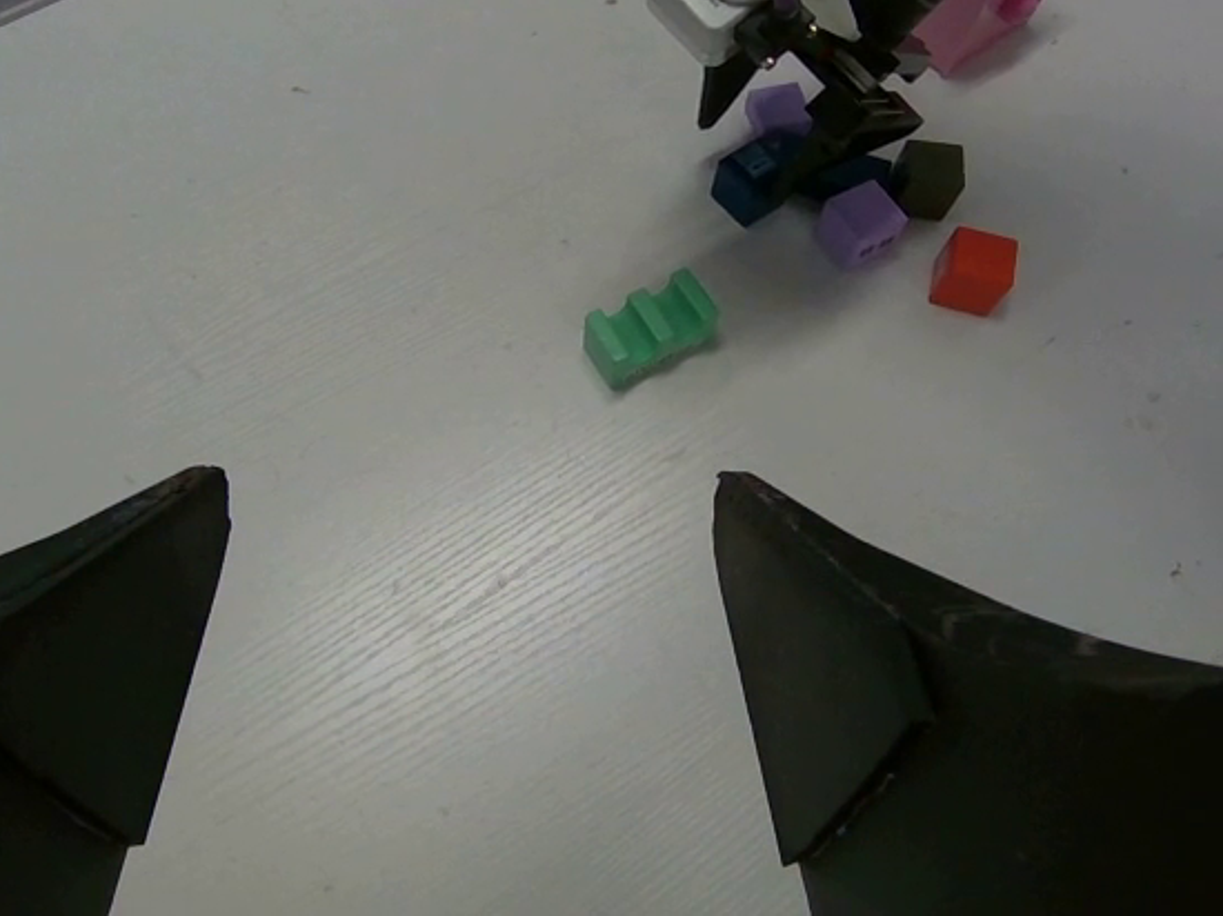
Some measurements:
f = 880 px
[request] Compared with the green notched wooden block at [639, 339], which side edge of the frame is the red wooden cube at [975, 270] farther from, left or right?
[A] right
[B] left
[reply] B
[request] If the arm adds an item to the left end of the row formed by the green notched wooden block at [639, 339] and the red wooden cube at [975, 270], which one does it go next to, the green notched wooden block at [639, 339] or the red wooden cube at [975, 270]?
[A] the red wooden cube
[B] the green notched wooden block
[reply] B
